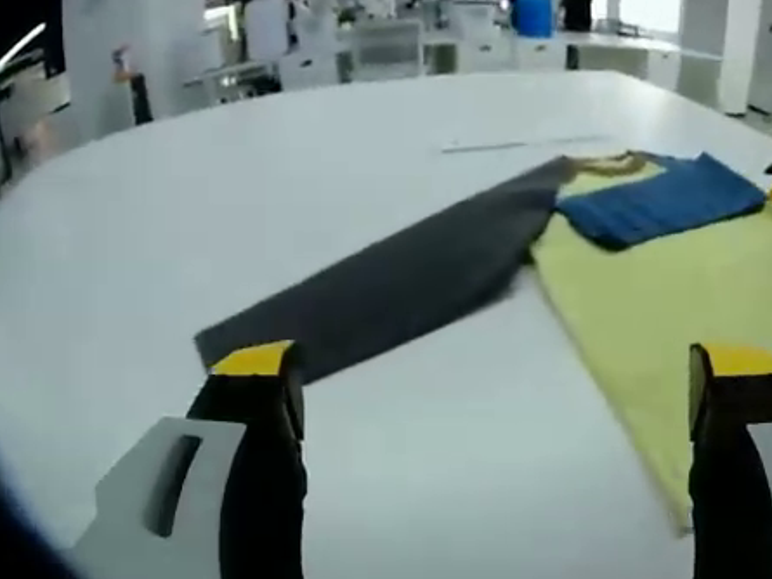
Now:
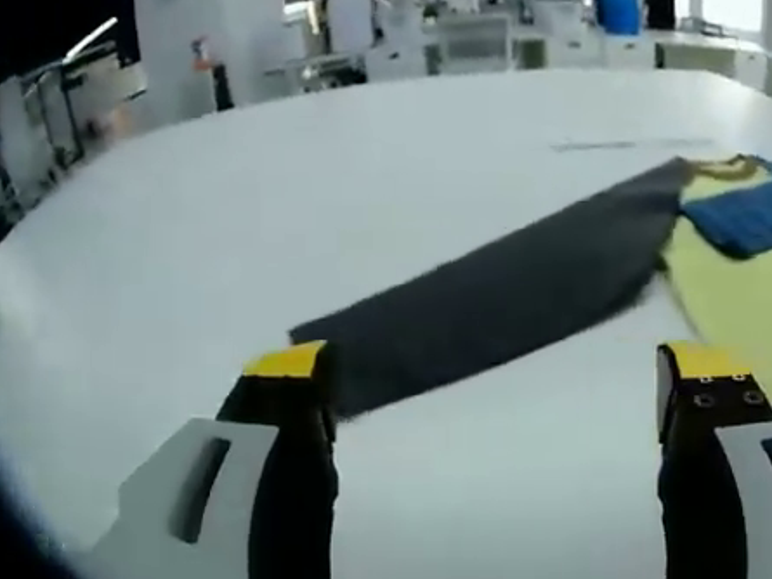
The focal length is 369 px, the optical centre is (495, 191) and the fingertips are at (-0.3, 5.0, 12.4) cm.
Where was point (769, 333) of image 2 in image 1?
[650, 320]
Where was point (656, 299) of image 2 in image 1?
[524, 292]
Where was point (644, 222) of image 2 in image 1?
[517, 220]
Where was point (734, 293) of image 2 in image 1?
[609, 283]
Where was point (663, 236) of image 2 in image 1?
[535, 232]
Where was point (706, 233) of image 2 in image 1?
[581, 227]
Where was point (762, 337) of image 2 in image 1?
[642, 324]
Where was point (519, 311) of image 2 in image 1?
[393, 306]
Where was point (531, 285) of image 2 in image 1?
[405, 282]
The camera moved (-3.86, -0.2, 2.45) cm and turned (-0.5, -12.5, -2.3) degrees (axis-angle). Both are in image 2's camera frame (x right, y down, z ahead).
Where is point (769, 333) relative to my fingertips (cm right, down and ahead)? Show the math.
Match in image 1: (650, 320)
Lens distortion: too large to triangulate
Depth by eye ~ 19.4 cm
Right of the camera ~ 19.6 cm
Down from the camera ~ 10.2 cm
From the fingertips = (right, down, depth) - fingertips = (19.6, 10.2, 19.4) - (-0.3, 5.0, 12.4) = (19.9, 5.2, 7.0) cm
Between the fingers? no
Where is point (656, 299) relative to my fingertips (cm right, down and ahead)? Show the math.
Match in image 1: (524, 292)
Lens distortion: too large to triangulate
Depth by eye ~ 24.7 cm
Right of the camera ~ 12.0 cm
Down from the camera ~ 8.0 cm
From the fingertips = (right, down, depth) - fingertips = (12.0, 8.0, 24.7) - (-0.3, 5.0, 12.4) = (12.3, 3.0, 12.3) cm
Between the fingers? no
